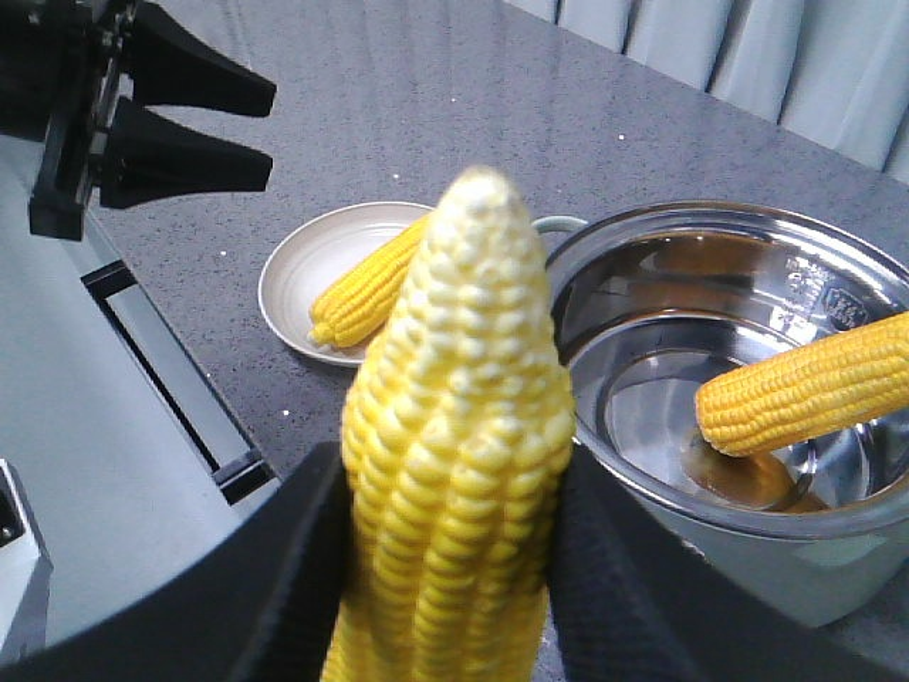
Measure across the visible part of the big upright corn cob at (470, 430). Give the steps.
True span ≈ 3.5 cm
Edges: (342, 419), (571, 439)
Span in pixels = √((571 − 342)² + (439 − 419)²) = 230 px
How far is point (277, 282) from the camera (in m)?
0.611
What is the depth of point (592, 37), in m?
0.939
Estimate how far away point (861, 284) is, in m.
0.411
